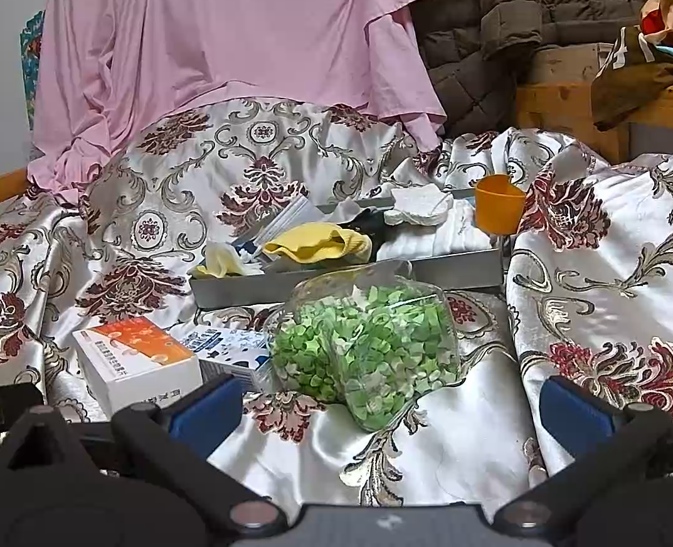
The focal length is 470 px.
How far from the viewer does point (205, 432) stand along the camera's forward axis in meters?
0.11

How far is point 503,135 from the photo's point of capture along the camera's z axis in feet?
2.37

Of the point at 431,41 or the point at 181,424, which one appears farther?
the point at 431,41

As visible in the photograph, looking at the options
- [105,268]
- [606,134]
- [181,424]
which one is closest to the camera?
[181,424]

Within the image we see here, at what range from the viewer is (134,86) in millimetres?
1123

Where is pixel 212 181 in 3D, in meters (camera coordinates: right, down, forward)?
(-0.217, -0.158, 0.781)

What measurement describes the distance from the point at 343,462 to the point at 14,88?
60.89 inches

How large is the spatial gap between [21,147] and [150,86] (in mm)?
525

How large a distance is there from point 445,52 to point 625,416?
98.5 cm

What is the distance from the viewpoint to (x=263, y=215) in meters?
0.77

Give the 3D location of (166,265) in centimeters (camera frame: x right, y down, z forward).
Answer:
(-23.9, -1.0, 62.3)

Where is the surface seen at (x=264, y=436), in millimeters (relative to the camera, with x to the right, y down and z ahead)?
(-51, 112, 304)

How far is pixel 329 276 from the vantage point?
42.9 cm

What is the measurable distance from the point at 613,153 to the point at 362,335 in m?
0.51

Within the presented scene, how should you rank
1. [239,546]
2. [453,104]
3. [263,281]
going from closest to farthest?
1. [239,546]
2. [263,281]
3. [453,104]

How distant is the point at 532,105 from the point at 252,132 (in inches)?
21.04

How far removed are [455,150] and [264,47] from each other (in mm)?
660

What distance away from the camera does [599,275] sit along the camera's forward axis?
0.36 metres

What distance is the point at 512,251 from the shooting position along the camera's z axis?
400 mm

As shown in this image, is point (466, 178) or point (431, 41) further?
point (431, 41)

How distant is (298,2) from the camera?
3.664 feet

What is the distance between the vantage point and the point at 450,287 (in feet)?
1.40

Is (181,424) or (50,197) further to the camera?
(50,197)
